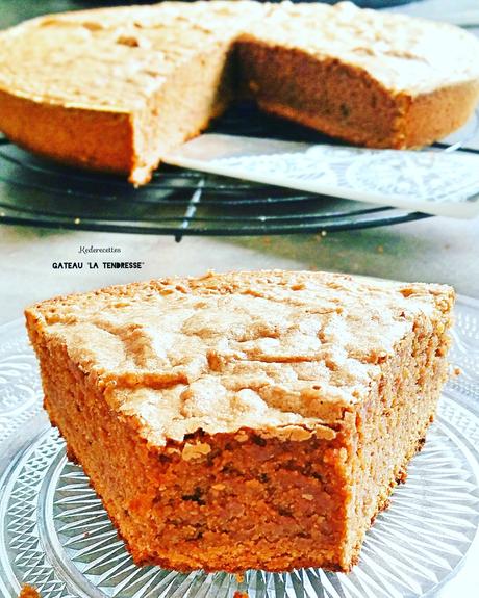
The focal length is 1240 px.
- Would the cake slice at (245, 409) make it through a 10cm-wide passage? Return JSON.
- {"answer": true}
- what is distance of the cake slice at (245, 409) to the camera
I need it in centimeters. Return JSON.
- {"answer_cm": 24.6}
